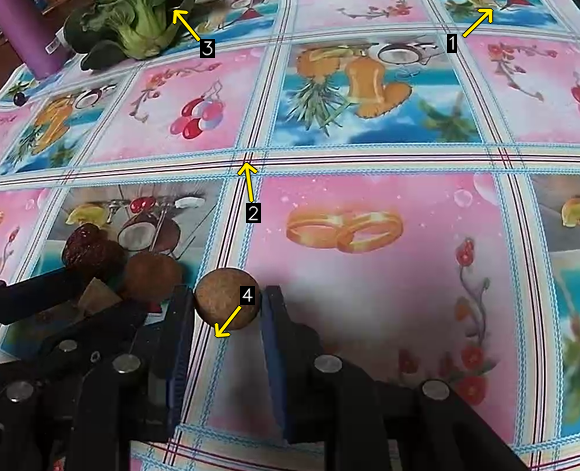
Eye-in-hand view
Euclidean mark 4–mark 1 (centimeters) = 35.2
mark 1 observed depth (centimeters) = 25.2
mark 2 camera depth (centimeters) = 20.0
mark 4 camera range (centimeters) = 15.0
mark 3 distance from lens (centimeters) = 30.6
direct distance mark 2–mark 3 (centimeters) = 23.6
